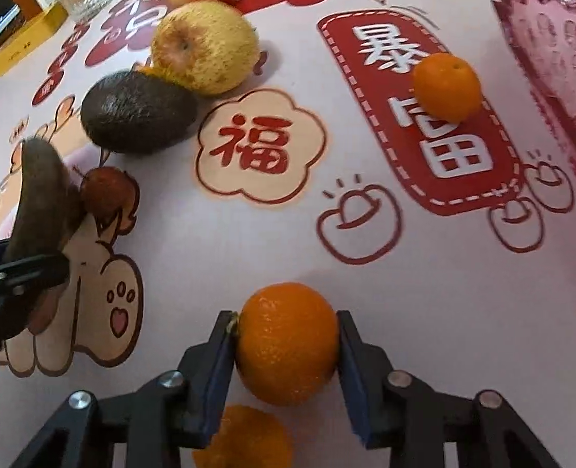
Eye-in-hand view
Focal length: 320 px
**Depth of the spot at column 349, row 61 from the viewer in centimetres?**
about 20.0 cm

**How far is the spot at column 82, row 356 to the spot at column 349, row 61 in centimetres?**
about 26.3 cm

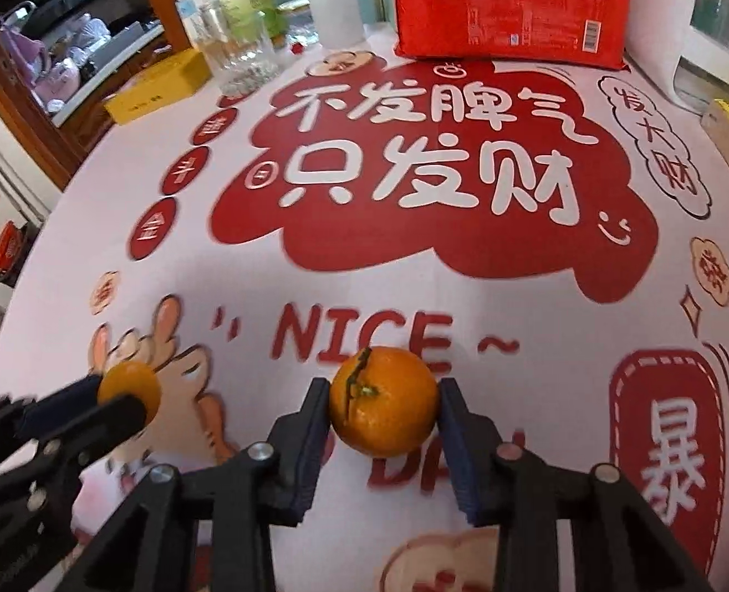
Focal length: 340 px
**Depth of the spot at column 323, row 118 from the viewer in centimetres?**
about 26.2 cm

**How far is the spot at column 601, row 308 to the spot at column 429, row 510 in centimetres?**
about 13.5 cm

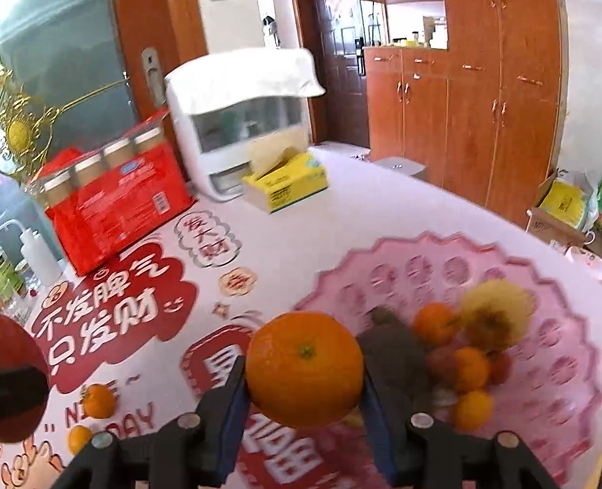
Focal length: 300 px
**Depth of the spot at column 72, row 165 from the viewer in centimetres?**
about 41.2 cm

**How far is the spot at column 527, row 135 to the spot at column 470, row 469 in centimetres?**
about 176.9 cm

